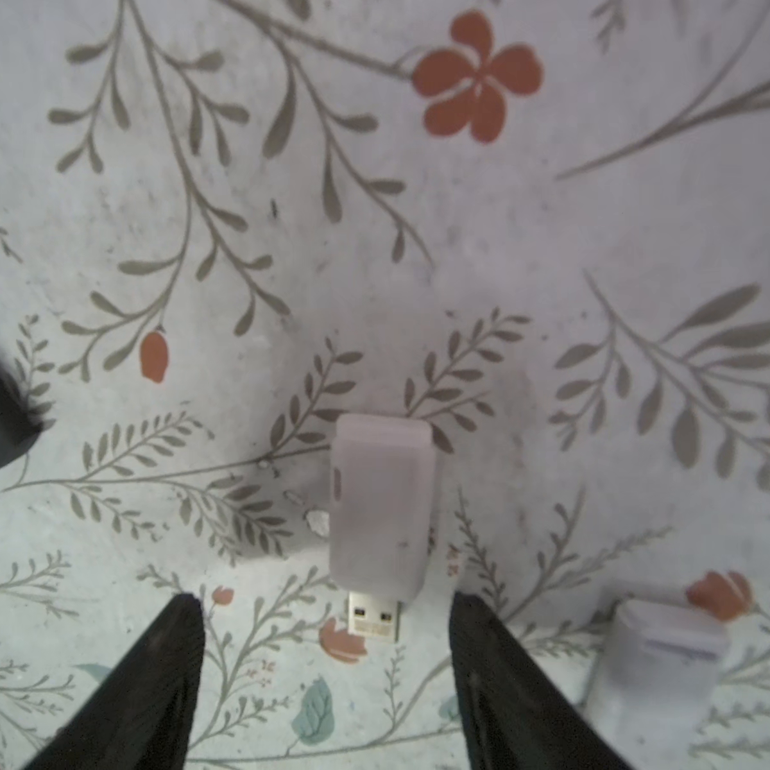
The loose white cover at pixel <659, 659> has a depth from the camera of 3.3 inches.
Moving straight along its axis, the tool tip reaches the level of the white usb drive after 0.2 inches.
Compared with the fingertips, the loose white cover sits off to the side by 2.6 inches right.
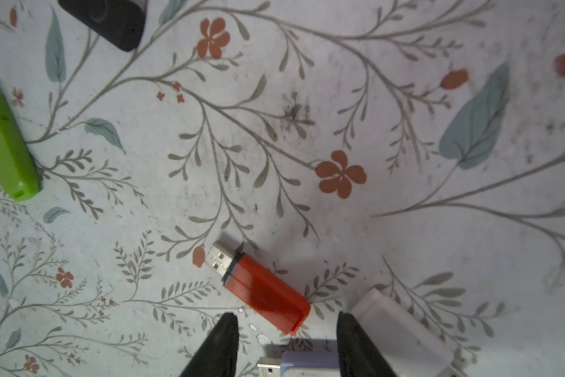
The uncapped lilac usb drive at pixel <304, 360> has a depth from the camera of 4.2 inches.
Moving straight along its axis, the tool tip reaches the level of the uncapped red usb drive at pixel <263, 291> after 0.5 inches.
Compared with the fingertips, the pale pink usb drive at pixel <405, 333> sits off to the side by 1.8 inches right.
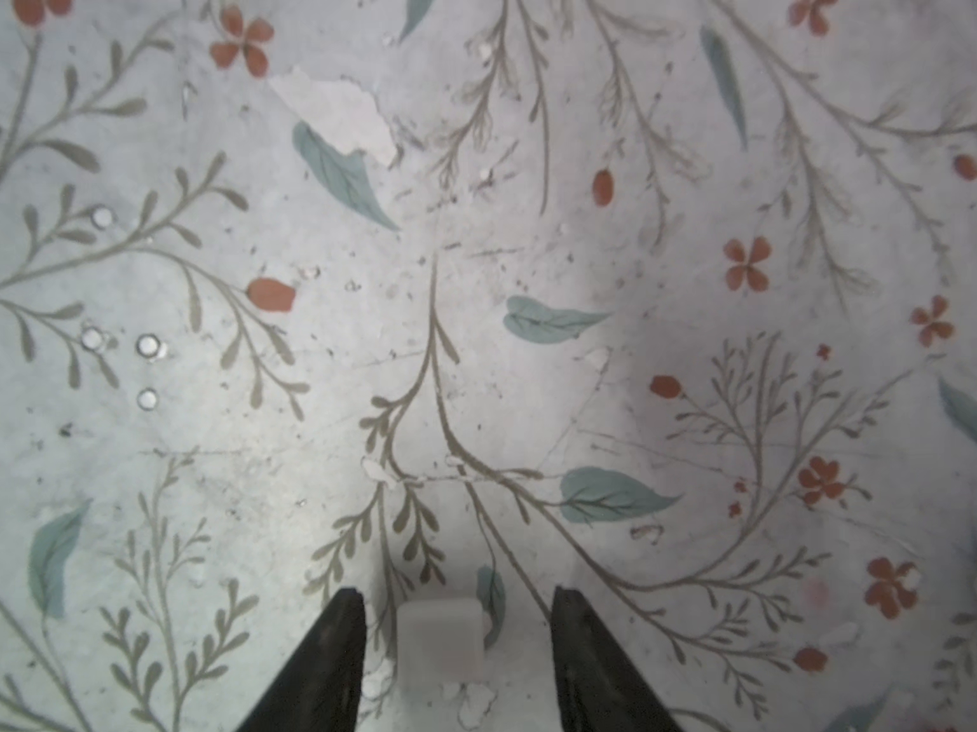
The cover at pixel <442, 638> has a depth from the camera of 4.3 inches.
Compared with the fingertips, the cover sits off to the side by 0.2 inches left.
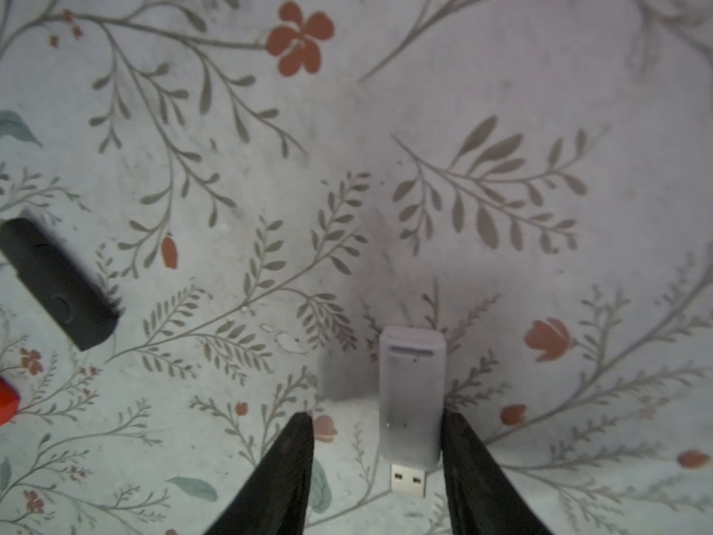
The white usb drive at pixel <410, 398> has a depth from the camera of 3.5 inches.
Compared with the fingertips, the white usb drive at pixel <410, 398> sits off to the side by 0.4 inches right.
